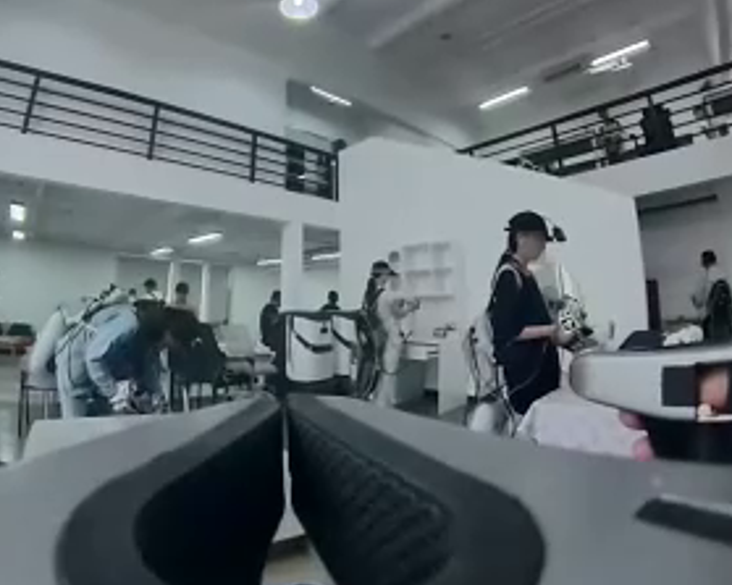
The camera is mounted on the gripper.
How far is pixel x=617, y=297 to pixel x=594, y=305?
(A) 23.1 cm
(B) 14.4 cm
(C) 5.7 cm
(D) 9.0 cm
(A)
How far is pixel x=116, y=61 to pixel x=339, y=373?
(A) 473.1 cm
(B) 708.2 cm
(A)
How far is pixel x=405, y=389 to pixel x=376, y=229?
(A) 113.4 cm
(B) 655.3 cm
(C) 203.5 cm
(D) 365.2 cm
(C)
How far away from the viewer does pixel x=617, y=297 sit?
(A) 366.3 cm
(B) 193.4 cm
(A)
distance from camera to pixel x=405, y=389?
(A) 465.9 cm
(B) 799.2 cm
(A)
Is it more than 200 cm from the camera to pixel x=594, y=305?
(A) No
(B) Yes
(B)
